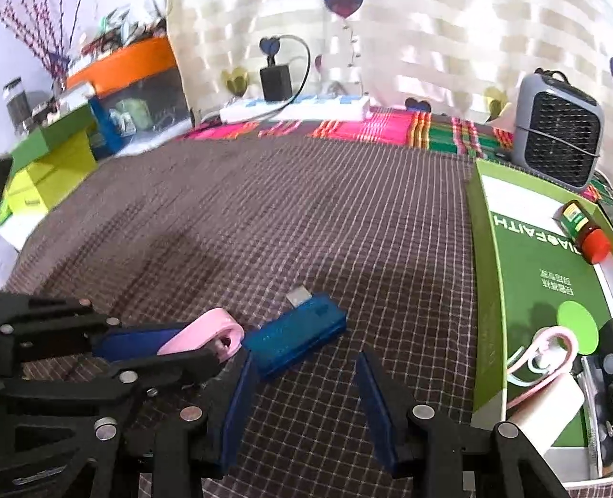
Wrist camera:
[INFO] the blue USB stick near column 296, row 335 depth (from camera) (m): 0.136
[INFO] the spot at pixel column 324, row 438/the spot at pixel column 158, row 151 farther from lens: spot at pixel column 158, row 151
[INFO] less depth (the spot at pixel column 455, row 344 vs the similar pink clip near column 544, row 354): similar pink clip near column 544, row 354
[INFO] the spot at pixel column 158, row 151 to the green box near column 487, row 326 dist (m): 0.481
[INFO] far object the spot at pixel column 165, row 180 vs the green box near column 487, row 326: spot at pixel column 165, row 180
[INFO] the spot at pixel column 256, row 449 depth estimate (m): 0.107
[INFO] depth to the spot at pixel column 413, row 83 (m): 0.414
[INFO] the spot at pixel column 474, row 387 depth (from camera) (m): 0.117
